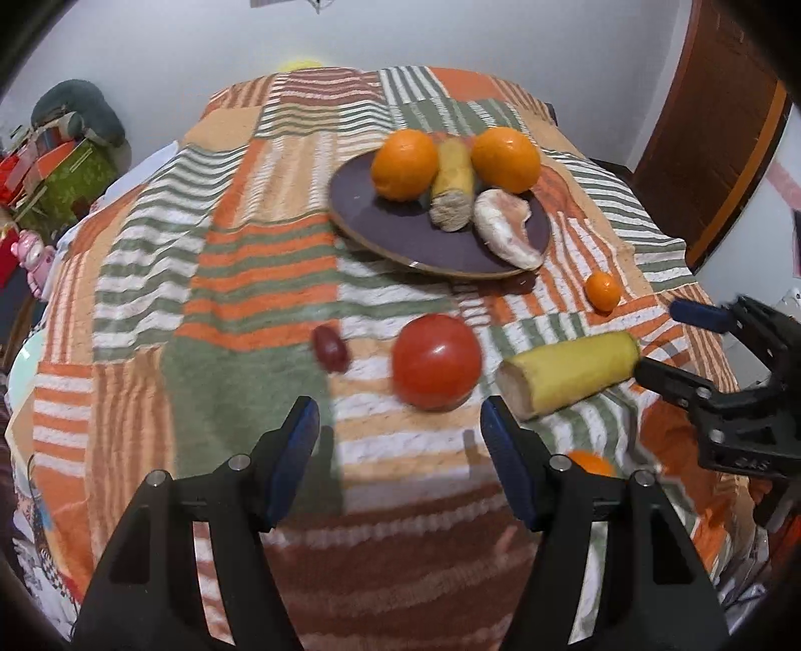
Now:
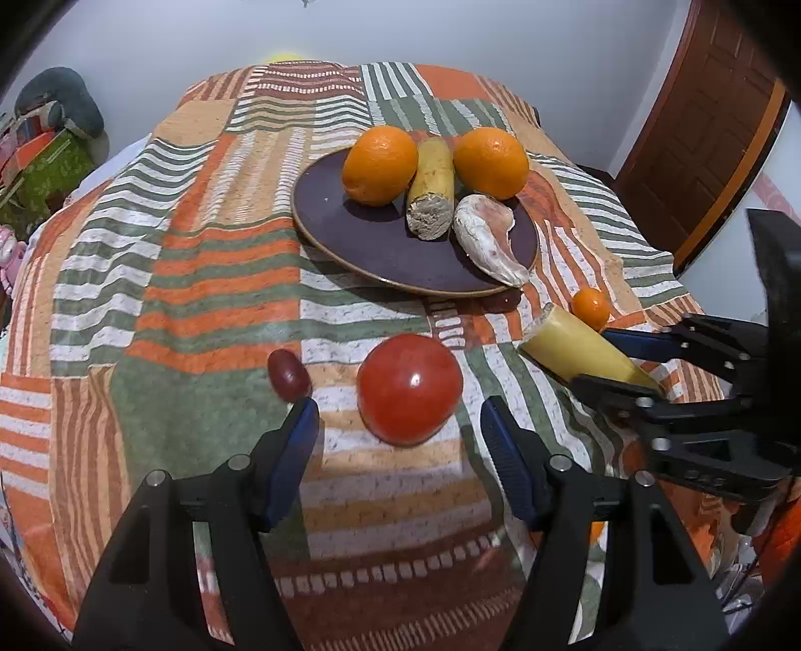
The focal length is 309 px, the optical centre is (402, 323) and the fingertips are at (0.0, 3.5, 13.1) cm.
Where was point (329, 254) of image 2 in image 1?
[363, 244]
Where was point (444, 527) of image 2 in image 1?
[468, 482]
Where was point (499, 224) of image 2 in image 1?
[515, 215]
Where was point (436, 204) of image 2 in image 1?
[457, 198]
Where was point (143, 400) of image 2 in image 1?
[192, 375]
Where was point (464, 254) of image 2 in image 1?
[483, 242]
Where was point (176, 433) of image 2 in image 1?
[223, 403]
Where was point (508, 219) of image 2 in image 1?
[523, 210]
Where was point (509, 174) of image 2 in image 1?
[522, 170]
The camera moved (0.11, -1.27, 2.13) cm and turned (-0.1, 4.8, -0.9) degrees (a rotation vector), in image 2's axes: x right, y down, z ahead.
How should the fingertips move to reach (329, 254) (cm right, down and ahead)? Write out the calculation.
Match in image 1: (363, 244)
Lens distortion: small
Corrected for the turn = (363, 244) rotated by (0.1, -4.8, 0.9) degrees = (338, 241)
Disparity in y = 241 - 254 = -13 px
Pixels from centre = 241 - 323 = -82 px
Depth = (focal length × move down - pixels from centre × move ahead) / disparity = (309 × (-1.27) - (-82) × 2.13) / (-13) = (-392.43 - (-174.66)) / (-13) = -217.77 / (-13) = 16.8 cm
Right of the camera ≈ -4.1 cm
Down from the camera ≈ -3.8 cm
From the fingertips = (right, down, depth) - fingertips = (-4.1, -3.8, 16.8) - (0.0, 3.5, 13.1) = (-4.1, -7.3, 3.7) cm
Would the fingertips close on that exact spot? no
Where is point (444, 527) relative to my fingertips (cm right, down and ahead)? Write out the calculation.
Match in image 1: (468, 482)
Lens distortion: too large to triangulate
Estimated depth ≈ 11.3 cm
Right of the camera ≈ 1.9 cm
Down from the camera ≈ 9.0 cm
From the fingertips = (right, down, depth) - fingertips = (1.9, 9.0, 11.3) - (0.0, 3.5, 13.1) = (1.9, 5.5, -1.8) cm
Would the fingertips close on that exact spot? no
